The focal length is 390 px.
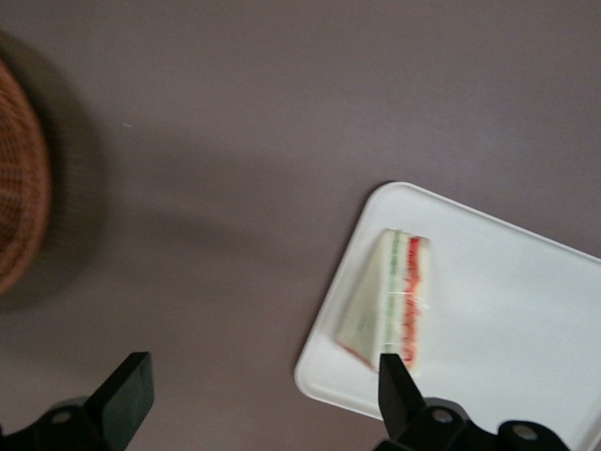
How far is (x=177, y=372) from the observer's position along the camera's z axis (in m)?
0.442

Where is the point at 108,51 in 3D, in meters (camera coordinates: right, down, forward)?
(-0.181, -0.164, 0.365)

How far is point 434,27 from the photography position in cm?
36.5

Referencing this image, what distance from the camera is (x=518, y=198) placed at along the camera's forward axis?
0.402 m

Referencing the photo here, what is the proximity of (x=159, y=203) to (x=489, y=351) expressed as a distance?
40.3 cm

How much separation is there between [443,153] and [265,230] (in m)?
0.198

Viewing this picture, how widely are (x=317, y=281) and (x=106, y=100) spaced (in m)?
0.279

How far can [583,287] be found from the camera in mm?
424

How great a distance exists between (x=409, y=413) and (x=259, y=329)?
33.5cm

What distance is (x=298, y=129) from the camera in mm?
384

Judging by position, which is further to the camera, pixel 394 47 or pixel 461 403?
pixel 461 403

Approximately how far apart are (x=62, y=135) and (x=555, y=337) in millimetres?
574

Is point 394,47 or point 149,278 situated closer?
point 394,47

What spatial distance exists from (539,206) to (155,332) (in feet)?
1.440

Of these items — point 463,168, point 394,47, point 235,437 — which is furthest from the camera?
point 235,437

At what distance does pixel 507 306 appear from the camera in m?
0.427

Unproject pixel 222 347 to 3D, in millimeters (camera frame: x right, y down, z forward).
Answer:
(-90, 139, 435)

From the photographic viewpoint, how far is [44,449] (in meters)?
0.091

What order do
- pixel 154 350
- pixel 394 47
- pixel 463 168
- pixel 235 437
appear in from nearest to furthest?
pixel 394 47 < pixel 463 168 < pixel 154 350 < pixel 235 437

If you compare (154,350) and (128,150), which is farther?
(154,350)

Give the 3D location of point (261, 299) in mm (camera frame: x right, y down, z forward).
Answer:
(-43, 82, 423)

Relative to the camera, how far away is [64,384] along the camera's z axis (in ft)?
1.452

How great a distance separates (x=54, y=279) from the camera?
1.355ft
